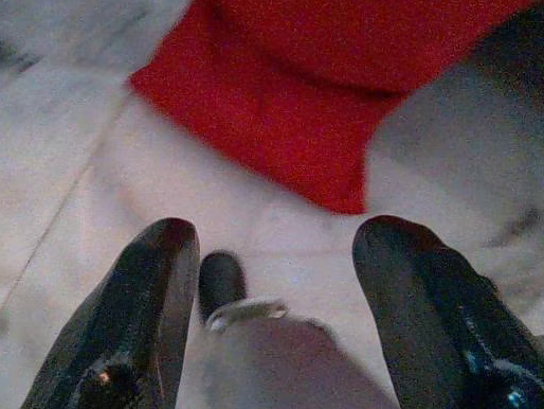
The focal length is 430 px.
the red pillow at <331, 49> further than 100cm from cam no
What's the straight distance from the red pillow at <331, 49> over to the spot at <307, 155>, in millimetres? Roughly 147mm.
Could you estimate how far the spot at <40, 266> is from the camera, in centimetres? That's 60.5cm.
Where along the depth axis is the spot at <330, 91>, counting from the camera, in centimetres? 54.1cm, roughly.
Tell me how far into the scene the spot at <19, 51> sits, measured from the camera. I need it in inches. Roughly 25.0in.
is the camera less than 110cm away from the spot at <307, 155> yes
